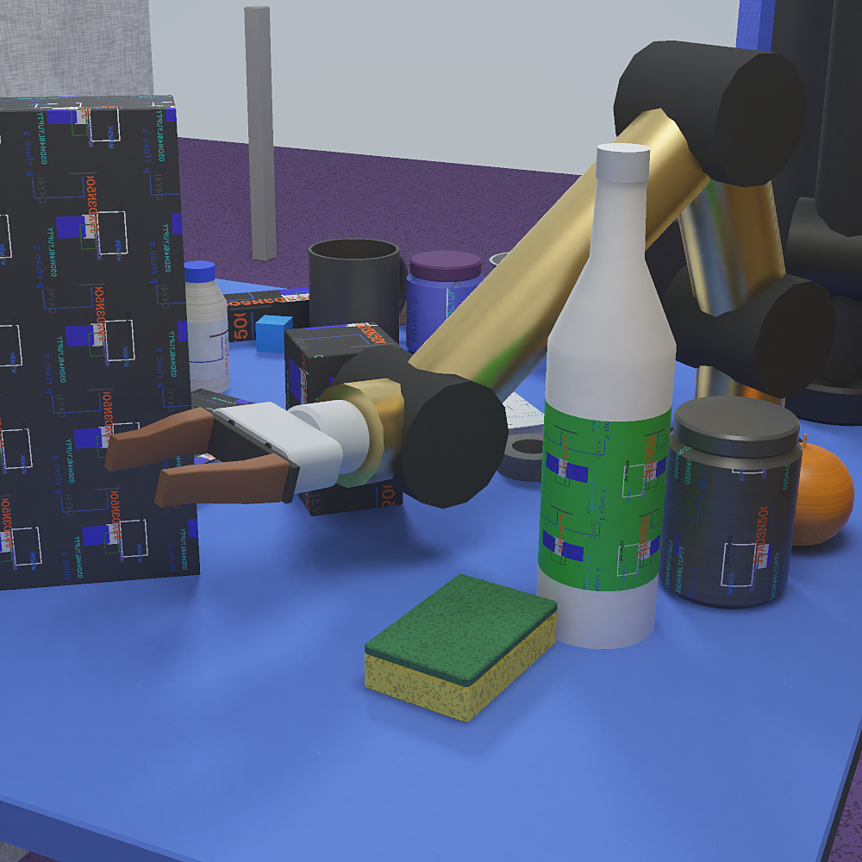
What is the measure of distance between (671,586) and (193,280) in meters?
0.555

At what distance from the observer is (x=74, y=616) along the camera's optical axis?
88.8 cm

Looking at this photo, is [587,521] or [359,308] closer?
[587,521]

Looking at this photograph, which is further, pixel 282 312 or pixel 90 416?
pixel 282 312

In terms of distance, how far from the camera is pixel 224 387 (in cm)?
129.3

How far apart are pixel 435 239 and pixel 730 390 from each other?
3661 millimetres

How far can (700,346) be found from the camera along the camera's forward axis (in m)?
1.045

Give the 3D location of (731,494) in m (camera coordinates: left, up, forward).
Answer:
(-0.189, -0.040, 0.874)

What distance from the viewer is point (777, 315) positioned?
1002mm

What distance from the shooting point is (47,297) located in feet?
2.813

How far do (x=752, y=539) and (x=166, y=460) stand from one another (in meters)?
0.381

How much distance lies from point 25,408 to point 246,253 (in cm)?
360.5

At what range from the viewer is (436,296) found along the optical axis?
1.361 m

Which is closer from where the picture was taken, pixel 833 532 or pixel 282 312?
pixel 833 532

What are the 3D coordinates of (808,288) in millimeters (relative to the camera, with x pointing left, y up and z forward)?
(-275, 104, 1014)

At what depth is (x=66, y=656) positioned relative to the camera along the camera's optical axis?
33.15 inches

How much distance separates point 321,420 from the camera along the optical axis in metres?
0.870

